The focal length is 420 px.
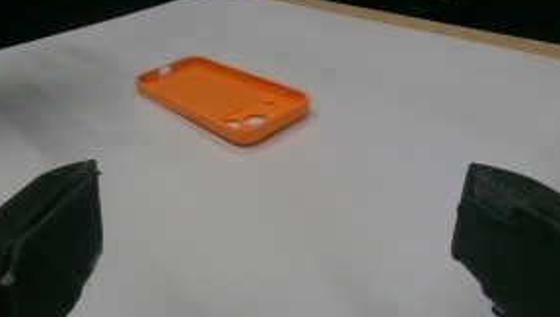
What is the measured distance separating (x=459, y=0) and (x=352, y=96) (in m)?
1.703

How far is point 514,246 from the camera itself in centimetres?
8.0

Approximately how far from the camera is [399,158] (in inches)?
11.13

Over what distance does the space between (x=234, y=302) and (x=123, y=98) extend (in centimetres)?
23.9

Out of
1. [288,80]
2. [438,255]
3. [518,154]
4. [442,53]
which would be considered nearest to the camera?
[438,255]

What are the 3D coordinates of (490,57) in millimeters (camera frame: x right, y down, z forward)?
(194, -94, 416)

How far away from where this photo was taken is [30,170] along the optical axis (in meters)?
0.276

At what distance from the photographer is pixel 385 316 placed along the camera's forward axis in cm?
18.7

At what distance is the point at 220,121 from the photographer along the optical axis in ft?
0.990

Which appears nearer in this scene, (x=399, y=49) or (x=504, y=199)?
(x=504, y=199)

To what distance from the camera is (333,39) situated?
0.464m

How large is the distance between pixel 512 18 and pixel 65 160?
6.152 ft

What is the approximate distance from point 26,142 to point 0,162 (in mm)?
26

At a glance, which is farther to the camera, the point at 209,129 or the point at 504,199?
the point at 209,129

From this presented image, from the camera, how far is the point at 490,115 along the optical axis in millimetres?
326

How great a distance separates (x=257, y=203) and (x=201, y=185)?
0.128 feet

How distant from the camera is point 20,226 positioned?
0.206ft

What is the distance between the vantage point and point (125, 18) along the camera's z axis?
1.826 ft

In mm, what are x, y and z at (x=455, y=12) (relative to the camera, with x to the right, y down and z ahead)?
(718, -603, 1829)

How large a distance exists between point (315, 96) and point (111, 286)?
8.84 inches

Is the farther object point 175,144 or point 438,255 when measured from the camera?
point 175,144

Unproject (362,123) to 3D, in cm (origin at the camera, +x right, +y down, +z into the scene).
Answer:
(6.0, -2.6, 32.0)

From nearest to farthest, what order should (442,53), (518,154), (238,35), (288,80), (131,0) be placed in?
(518,154) → (288,80) → (442,53) → (238,35) → (131,0)
